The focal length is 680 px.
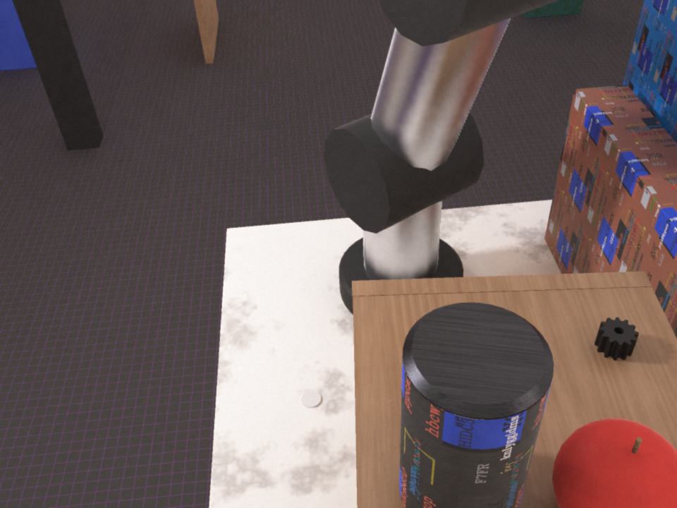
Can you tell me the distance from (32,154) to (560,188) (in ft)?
8.117

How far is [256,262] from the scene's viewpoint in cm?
81.1

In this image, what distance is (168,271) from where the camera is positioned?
216.1 centimetres

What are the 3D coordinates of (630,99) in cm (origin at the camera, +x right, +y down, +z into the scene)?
(28.6, -15.2, 66.6)

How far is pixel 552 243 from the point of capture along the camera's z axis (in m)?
0.791

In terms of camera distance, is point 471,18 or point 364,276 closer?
point 471,18

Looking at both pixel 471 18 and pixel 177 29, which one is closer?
pixel 471 18

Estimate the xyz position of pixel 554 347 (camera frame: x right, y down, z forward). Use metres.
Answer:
(0.145, 0.062, 0.454)

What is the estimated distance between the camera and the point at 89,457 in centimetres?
166.7

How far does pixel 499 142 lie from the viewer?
262.4 centimetres

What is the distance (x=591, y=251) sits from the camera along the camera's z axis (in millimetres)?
682

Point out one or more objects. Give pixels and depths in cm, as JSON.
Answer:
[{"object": "coin", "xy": [311, 399], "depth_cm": 65.7}]

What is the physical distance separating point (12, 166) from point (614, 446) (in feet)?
9.041

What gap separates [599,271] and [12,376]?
5.572 feet

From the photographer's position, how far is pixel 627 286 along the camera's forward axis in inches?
19.39

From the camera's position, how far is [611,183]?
2.044 ft

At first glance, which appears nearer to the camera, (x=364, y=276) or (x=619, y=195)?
(x=619, y=195)

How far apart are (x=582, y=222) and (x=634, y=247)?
0.364ft
